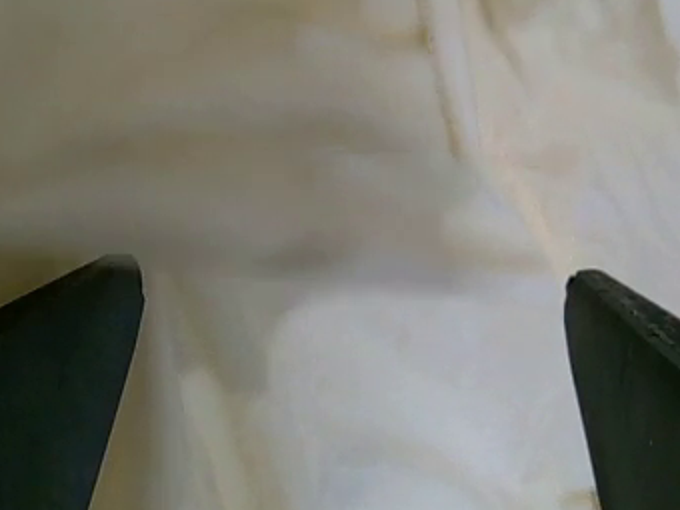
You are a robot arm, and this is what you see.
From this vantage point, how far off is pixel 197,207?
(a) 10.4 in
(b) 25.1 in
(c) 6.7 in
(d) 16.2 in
(c) 6.7 in
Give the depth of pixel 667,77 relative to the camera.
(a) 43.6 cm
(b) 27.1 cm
(b) 27.1 cm
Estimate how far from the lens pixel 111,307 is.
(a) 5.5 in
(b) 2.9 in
(a) 5.5 in
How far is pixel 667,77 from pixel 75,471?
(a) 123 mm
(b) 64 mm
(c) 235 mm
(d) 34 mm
(c) 235 mm
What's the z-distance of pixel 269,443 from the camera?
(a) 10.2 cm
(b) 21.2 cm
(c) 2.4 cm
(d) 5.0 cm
(b) 21.2 cm
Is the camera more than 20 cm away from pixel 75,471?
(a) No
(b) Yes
(a) No
